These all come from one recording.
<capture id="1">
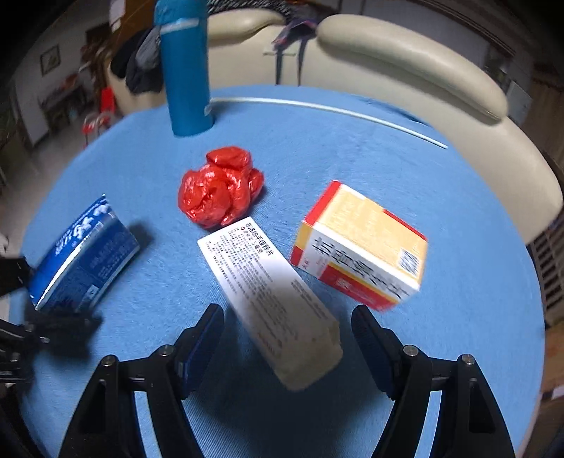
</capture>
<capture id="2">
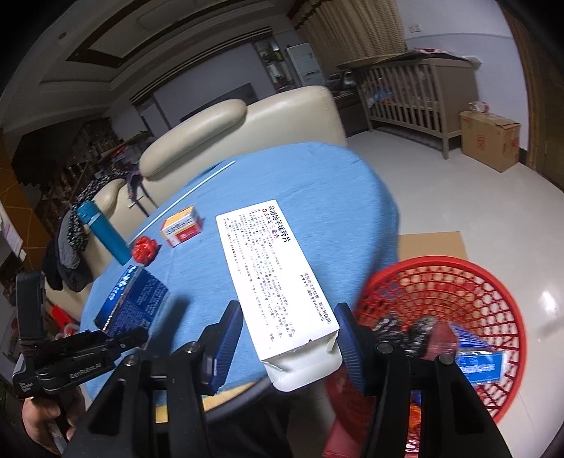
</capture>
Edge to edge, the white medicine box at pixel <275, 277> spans 1.7 inches.
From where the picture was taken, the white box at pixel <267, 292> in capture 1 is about 5.0 inches away.
